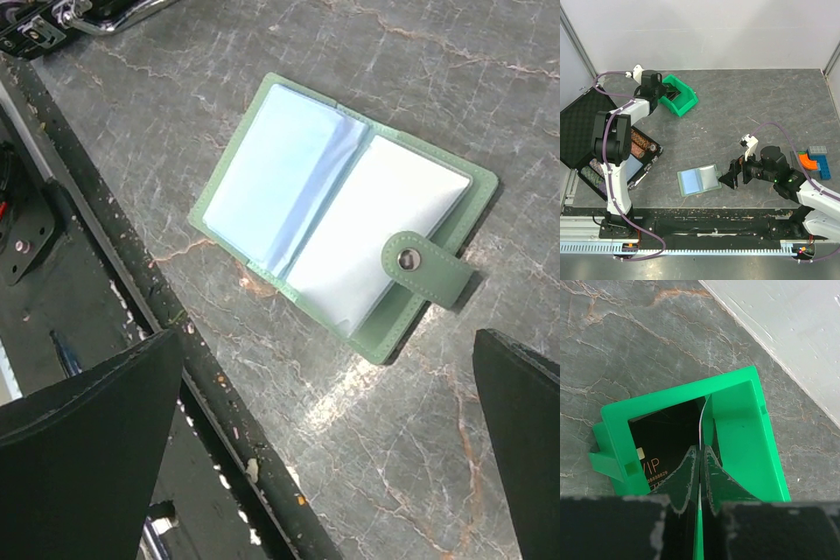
Looking through the camera, the open pale-green bifold card holder near (x=341, y=209) is about 255 mm away.
Looking through the camera, point (x=515, y=482) is about 112 mm away.
Looking through the camera, point (x=439, y=183) is about 224 mm away.
Looking through the camera, point (x=354, y=417) is about 243 mm away.
Looking through the camera, point (x=511, y=304) is about 210 mm away.
